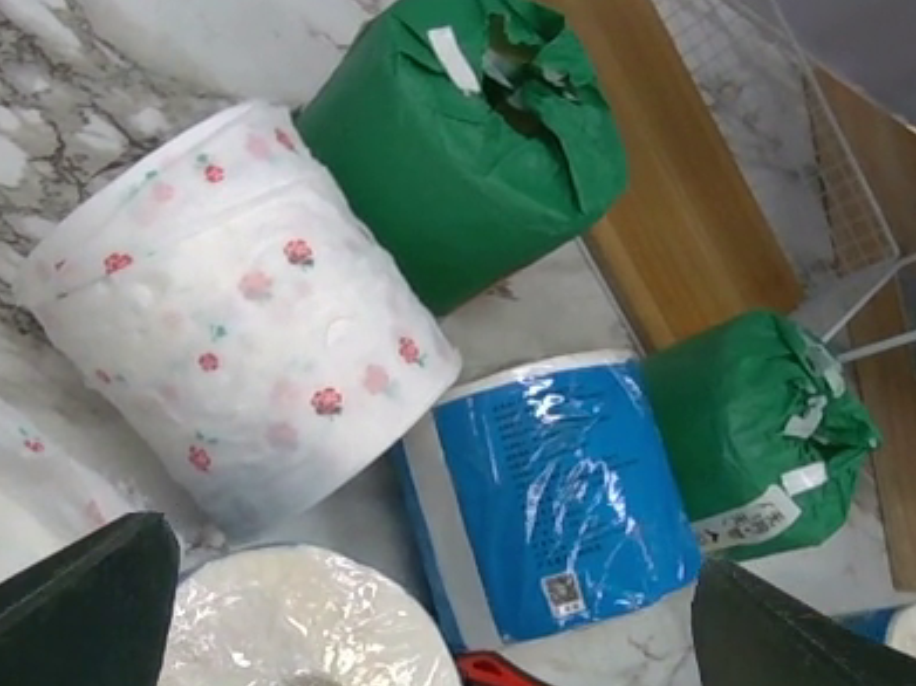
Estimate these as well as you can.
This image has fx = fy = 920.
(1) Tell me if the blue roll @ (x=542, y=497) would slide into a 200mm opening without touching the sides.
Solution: Yep.
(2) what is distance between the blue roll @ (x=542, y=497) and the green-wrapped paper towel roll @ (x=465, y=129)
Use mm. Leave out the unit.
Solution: 137
